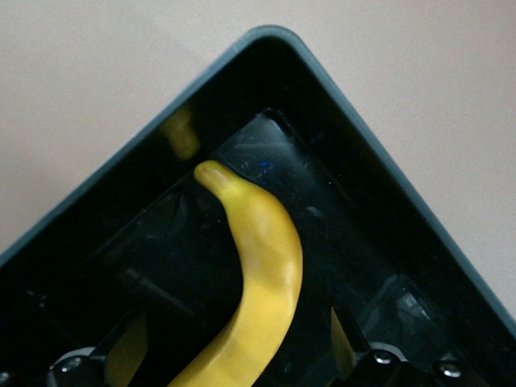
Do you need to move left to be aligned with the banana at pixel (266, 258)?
no

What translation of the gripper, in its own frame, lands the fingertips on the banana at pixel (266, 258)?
right by 14 mm, up by 24 mm and forward by 24 mm

